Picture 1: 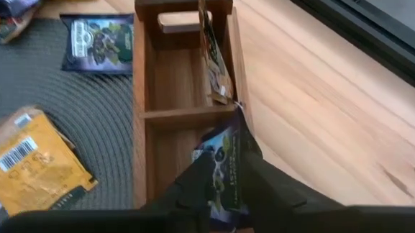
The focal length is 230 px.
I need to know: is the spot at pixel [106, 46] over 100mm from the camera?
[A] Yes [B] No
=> [A] Yes
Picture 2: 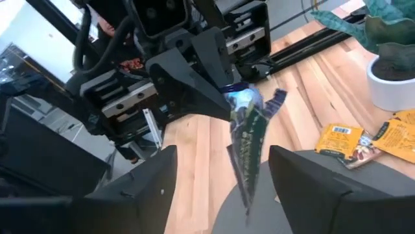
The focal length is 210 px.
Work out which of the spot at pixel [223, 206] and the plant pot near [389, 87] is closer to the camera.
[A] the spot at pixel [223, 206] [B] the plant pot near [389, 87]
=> [B] the plant pot near [389, 87]
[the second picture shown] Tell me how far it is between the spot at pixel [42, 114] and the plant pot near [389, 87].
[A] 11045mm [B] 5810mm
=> [B] 5810mm
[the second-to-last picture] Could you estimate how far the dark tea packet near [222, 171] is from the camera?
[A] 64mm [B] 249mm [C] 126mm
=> [C] 126mm
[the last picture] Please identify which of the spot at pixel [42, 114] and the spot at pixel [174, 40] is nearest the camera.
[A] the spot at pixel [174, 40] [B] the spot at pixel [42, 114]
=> [A] the spot at pixel [174, 40]
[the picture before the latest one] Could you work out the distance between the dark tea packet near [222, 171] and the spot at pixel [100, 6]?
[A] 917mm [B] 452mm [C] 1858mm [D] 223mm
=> [D] 223mm
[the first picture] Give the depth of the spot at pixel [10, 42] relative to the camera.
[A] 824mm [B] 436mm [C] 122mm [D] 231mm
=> [D] 231mm
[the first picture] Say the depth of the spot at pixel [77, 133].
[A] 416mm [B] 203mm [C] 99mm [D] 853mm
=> [B] 203mm
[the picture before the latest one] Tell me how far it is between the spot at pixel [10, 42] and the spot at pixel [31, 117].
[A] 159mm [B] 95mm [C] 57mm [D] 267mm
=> [B] 95mm
